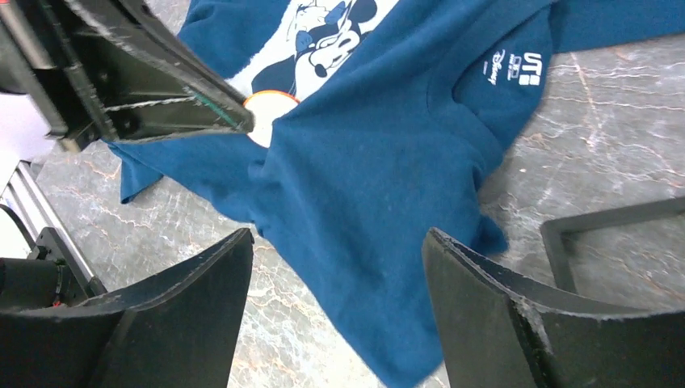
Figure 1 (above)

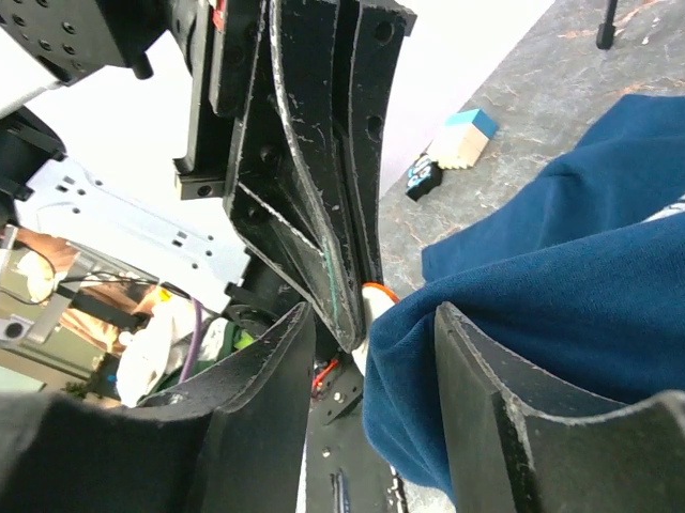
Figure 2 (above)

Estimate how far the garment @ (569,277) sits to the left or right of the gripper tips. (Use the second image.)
5.7 centimeters to the right, more or less.
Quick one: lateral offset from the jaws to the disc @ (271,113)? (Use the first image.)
Probably 4.1 centimeters to the left.
